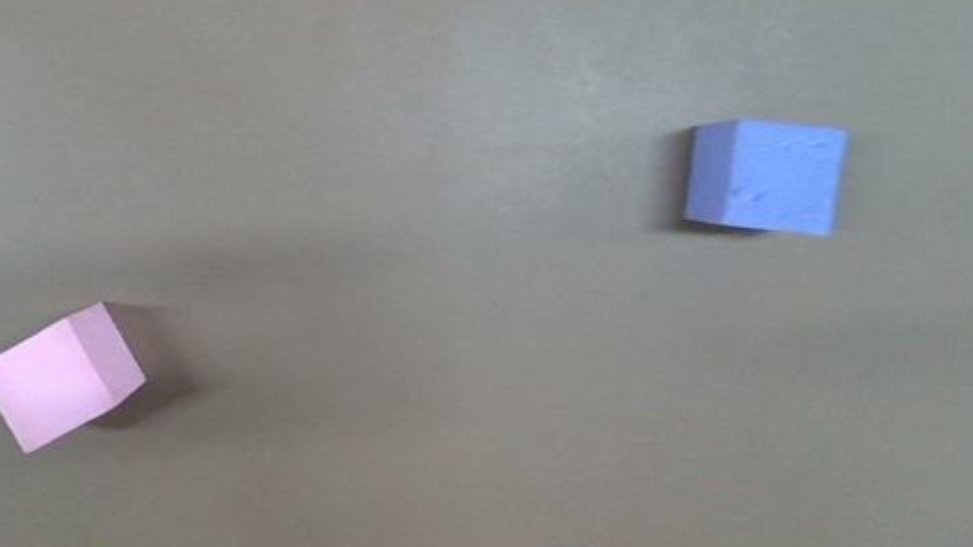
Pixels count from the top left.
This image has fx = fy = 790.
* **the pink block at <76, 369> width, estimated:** 5.7 cm
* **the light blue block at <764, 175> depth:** 43.1 cm
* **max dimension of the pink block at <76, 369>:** 8.1 cm
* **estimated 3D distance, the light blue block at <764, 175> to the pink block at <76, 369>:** 40.1 cm
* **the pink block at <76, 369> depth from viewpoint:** 45.1 cm
